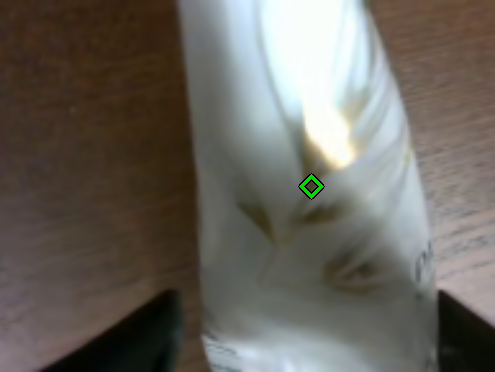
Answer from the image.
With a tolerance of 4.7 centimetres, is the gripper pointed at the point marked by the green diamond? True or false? true
